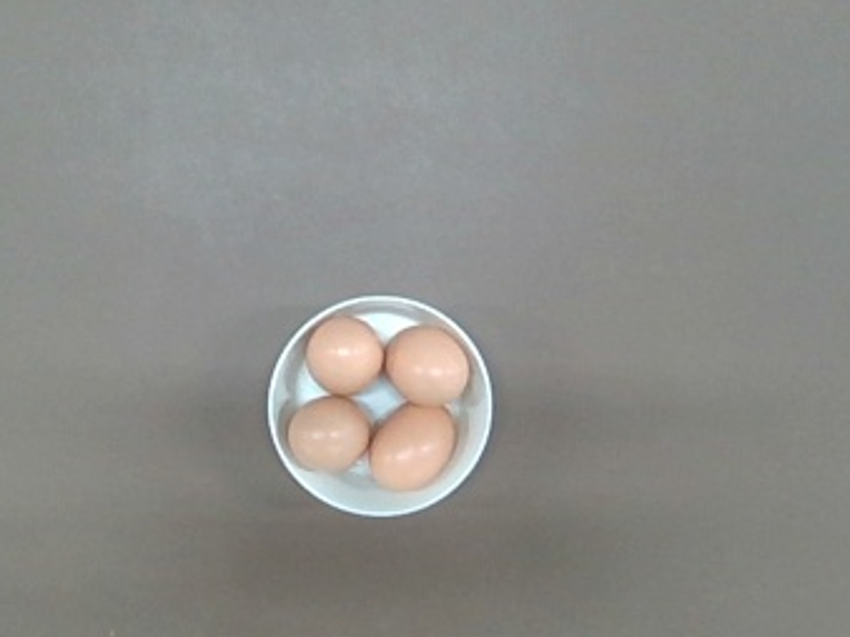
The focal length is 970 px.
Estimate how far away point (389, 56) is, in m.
0.543
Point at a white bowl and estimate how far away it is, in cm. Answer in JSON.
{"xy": [352, 492], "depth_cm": 52.9}
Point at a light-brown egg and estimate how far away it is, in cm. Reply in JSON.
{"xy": [329, 430], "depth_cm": 51.5}
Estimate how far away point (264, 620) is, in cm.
57.7
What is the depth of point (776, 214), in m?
0.550
